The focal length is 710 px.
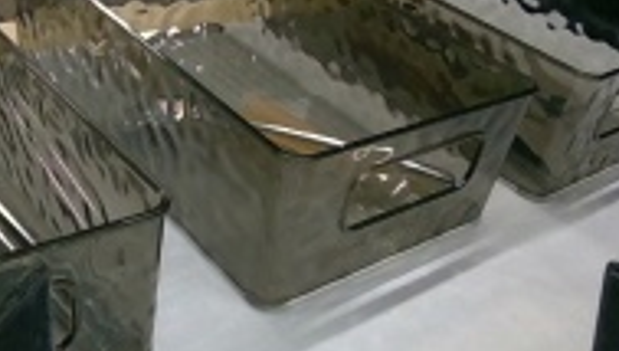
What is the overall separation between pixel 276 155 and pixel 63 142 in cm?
8.5

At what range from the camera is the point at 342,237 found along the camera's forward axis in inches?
11.76

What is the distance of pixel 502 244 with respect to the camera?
1.195 ft

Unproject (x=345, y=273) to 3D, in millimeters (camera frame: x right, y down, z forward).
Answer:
(16, 44, 318)

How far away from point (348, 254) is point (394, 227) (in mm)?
27

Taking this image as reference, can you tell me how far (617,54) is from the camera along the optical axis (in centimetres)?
50.3

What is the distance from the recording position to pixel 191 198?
0.31 meters

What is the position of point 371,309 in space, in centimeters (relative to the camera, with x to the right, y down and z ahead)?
(2.7, 5.8, 30.6)

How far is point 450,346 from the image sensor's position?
0.969 feet

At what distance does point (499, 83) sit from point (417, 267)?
0.10 meters

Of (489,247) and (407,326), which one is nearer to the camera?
(407,326)

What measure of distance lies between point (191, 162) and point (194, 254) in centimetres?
4.3

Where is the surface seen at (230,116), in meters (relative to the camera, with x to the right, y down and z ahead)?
(-0.030, -0.022, 0.271)

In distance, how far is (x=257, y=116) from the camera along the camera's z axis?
424 millimetres

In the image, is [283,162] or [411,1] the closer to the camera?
[283,162]

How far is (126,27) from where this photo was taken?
316 millimetres

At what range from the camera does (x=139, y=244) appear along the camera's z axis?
21.5 cm

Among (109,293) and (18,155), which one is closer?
(109,293)

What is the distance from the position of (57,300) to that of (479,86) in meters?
0.24

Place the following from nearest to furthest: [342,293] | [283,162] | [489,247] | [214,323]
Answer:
1. [283,162]
2. [214,323]
3. [342,293]
4. [489,247]

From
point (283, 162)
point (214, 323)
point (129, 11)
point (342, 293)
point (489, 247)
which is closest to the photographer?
point (283, 162)

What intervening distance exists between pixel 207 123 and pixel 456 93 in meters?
0.15

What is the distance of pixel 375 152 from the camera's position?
27.6cm
